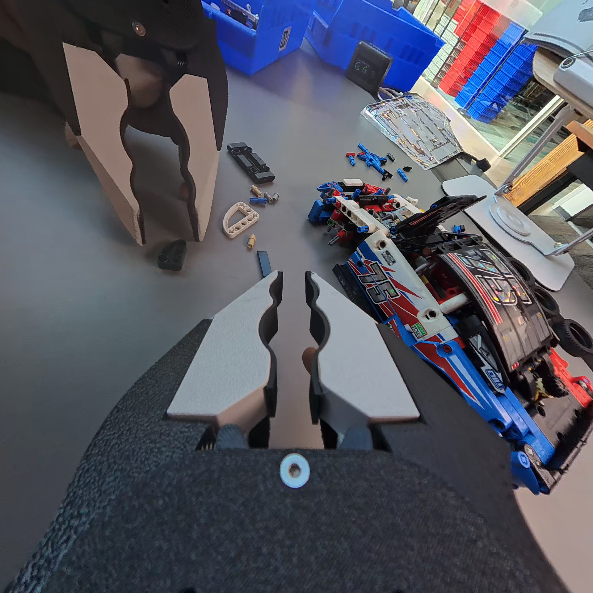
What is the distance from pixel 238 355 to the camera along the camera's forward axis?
8.0cm

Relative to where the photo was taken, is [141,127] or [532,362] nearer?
[532,362]

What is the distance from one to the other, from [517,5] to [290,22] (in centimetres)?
486.7

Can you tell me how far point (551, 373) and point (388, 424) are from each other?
18.7 centimetres

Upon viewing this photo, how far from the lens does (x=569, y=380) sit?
18.2 cm

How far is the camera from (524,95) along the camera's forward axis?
13.633ft

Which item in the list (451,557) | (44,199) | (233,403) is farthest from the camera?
(44,199)

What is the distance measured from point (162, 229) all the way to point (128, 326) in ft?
0.265

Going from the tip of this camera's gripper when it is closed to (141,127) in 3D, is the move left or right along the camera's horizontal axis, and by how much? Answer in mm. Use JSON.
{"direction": "left", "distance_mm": 121}

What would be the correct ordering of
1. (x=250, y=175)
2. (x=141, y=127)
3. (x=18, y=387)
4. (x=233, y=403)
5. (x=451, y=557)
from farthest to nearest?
(x=250, y=175) → (x=141, y=127) → (x=18, y=387) → (x=233, y=403) → (x=451, y=557)

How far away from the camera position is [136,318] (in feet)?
0.498

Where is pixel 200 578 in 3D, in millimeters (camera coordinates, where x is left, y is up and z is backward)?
(14, -43, -38)

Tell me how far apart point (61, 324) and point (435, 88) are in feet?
18.197

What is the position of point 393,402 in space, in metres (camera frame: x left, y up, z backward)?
(-0.026, -0.028, -0.067)

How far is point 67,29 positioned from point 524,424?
12.75 inches

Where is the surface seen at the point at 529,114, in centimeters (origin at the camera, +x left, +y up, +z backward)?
(-392.5, 307.2, -419.0)

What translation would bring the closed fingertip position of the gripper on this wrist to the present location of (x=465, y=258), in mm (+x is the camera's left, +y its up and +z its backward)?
(-120, 12, -24)

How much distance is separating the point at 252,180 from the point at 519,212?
1.570ft

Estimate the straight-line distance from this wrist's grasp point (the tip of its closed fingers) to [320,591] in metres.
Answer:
0.130

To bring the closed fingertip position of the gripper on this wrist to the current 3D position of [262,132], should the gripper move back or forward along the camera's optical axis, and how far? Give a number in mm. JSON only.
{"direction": "forward", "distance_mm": 156}

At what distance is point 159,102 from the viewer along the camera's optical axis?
0.588ft

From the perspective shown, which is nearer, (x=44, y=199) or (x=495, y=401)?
(x=495, y=401)

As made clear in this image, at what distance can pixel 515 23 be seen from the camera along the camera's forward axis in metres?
3.103

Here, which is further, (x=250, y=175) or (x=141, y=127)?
(x=250, y=175)

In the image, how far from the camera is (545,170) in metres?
1.850

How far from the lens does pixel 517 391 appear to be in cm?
16.0

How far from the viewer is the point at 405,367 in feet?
0.251
